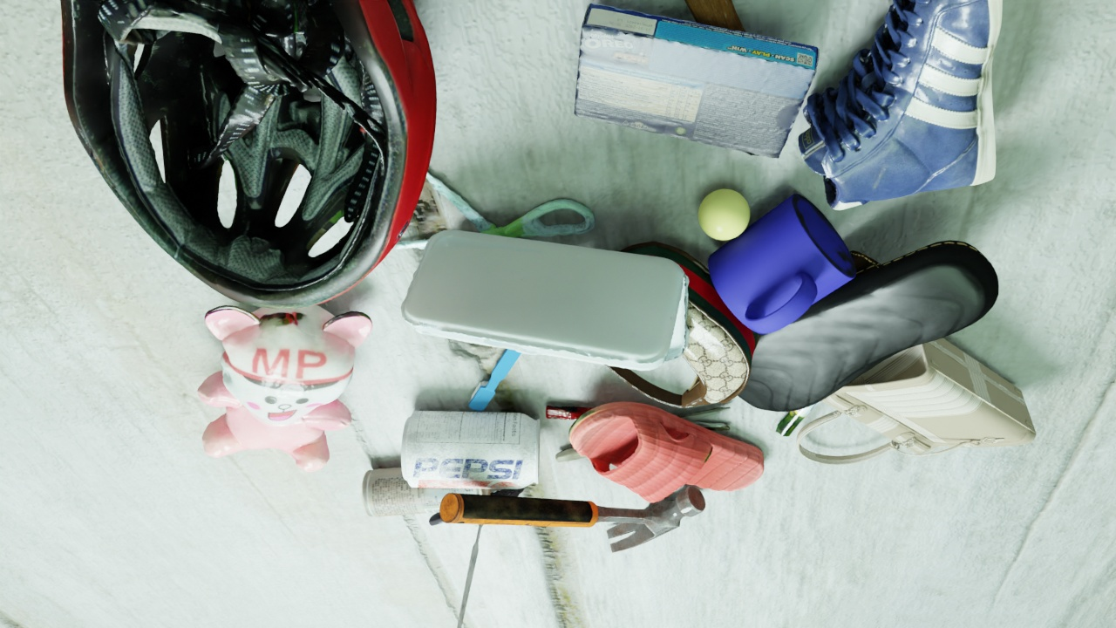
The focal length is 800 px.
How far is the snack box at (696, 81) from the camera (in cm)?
53.4
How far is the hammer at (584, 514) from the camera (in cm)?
86.8
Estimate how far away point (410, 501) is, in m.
0.87
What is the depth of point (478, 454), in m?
0.78
